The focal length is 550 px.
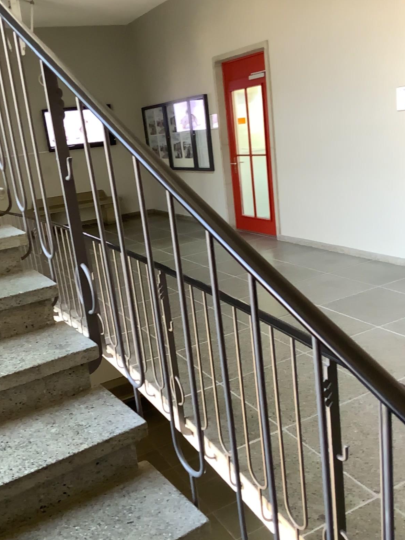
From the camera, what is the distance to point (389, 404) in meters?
0.85

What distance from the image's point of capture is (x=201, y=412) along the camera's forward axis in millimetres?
2753

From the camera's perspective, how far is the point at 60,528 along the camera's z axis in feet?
4.65

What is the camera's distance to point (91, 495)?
1.55 metres

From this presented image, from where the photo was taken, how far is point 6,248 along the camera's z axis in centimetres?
220

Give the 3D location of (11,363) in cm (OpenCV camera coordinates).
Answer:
(-61, 30, 173)

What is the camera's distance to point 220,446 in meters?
2.72

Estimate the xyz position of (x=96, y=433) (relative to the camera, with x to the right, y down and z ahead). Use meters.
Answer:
(-0.31, 0.47, 1.58)

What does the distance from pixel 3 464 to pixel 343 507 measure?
1083 millimetres

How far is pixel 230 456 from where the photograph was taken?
259 centimetres

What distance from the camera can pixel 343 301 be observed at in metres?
4.54

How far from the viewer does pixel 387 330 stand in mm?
3955

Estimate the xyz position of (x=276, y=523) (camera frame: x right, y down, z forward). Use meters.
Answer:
(0.30, 1.02, 2.18)

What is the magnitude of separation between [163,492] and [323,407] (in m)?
0.62

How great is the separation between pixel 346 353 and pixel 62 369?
3.69 ft
